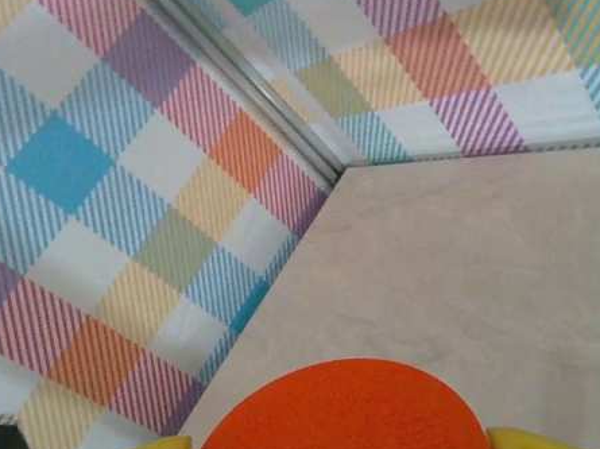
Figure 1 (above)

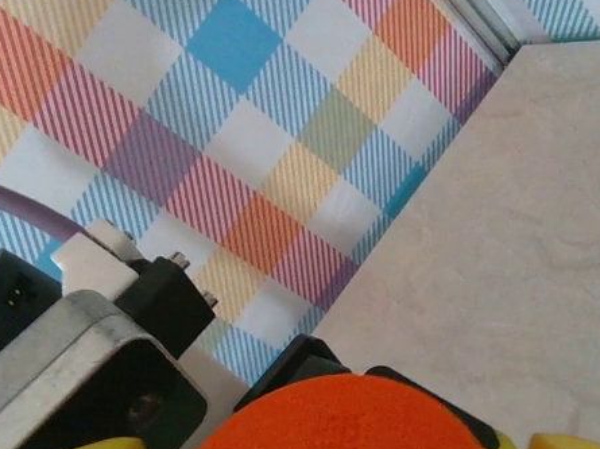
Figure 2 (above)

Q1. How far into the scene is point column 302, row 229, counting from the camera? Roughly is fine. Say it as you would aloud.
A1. Seven hundred fifty-seven millimetres.

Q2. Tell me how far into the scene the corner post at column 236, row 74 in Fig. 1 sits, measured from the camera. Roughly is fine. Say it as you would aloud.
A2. Seven hundred fifty-two millimetres.

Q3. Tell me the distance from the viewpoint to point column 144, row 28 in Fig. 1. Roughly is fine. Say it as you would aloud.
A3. Six hundred ninety-seven millimetres.

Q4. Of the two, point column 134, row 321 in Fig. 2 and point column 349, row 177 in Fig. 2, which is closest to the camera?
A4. Point column 134, row 321 in Fig. 2.

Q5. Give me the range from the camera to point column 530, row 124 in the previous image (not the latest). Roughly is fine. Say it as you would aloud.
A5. Five hundred thirty-seven millimetres.

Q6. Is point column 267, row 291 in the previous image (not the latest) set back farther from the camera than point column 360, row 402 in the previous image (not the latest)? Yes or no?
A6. Yes.

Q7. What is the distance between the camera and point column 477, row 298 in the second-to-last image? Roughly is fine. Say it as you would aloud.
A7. Four hundred seventy-one millimetres.

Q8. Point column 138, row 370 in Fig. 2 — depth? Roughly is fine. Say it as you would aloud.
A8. One hundred seven millimetres.

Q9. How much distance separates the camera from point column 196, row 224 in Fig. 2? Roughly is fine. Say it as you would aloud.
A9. Seven hundred five millimetres.

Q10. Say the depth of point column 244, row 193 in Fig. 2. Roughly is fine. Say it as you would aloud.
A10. Seven hundred sixteen millimetres.

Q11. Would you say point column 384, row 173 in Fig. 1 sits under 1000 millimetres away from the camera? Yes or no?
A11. Yes.

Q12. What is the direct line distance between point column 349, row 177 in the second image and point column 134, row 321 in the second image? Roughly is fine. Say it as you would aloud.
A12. Six hundred fifty-seven millimetres.

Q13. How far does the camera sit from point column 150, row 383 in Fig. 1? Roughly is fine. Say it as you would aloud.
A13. Seven hundred nine millimetres.

